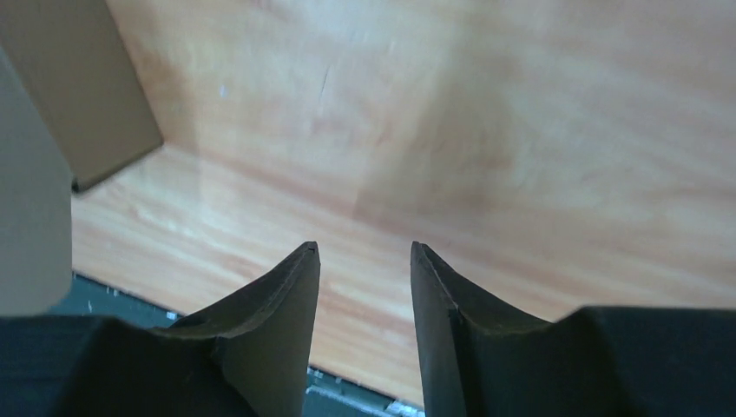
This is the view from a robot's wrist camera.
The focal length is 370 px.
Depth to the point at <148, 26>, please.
6.0 in or so.
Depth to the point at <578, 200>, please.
5.7 in or so.
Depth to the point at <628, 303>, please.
6.4 in or so.
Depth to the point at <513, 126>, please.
5.4 in or so.
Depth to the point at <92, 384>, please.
1.3 in or so.
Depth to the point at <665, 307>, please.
6.3 in or so.
